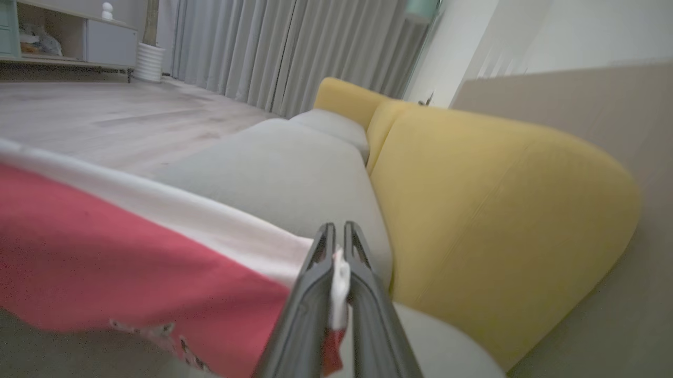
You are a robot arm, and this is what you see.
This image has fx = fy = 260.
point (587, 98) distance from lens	0.63 metres
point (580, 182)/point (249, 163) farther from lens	point (249, 163)
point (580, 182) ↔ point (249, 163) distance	0.67 metres
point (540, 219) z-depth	0.40 metres
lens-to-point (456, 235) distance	0.45 metres
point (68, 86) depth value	1.80 metres
